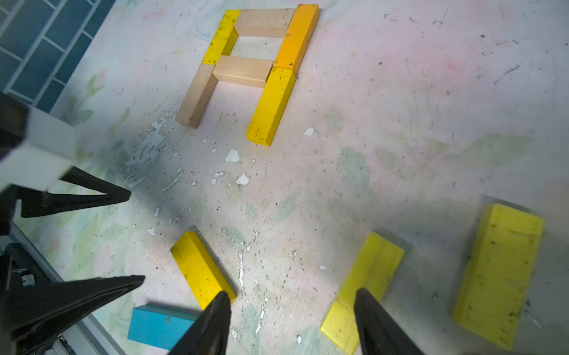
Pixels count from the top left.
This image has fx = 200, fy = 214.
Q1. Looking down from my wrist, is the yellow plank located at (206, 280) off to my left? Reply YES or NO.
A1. YES

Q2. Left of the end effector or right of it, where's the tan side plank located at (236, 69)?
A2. Left

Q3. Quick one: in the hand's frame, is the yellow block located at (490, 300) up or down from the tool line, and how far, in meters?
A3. 0.045m down

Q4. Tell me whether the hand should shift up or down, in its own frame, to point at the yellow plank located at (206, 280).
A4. Down

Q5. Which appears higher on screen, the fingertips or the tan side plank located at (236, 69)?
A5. The tan side plank located at (236, 69)

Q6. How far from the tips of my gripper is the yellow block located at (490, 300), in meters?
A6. Approx. 0.155m

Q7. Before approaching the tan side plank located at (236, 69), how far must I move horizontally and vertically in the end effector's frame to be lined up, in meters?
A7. 0.072m left / 0.096m up

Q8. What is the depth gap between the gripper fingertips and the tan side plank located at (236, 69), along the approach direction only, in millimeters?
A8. Approx. 247mm

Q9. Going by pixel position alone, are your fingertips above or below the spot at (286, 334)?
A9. Above

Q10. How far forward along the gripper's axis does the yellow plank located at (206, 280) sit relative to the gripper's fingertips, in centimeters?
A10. Approx. 8.1cm

